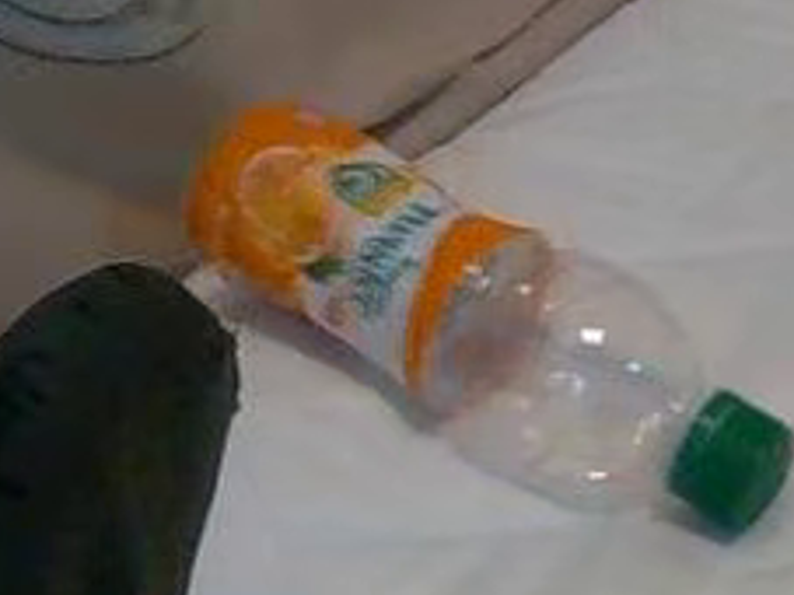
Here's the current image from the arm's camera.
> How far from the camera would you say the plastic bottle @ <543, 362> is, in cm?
Maybe 36.2 centimetres.
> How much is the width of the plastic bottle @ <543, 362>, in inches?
My estimate is 2.2 inches.
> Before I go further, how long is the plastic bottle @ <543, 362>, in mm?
Looks like 179 millimetres.
